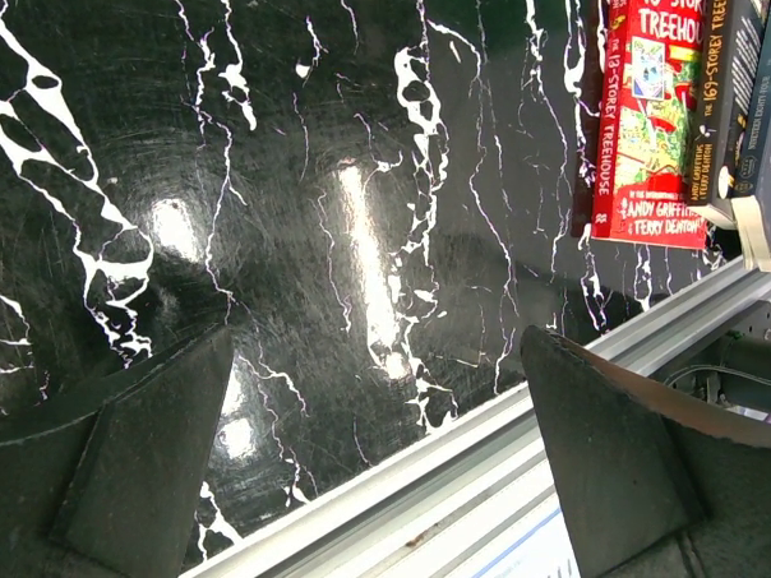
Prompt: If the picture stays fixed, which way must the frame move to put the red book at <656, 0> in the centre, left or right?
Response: Right.

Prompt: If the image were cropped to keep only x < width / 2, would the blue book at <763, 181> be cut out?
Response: Yes.

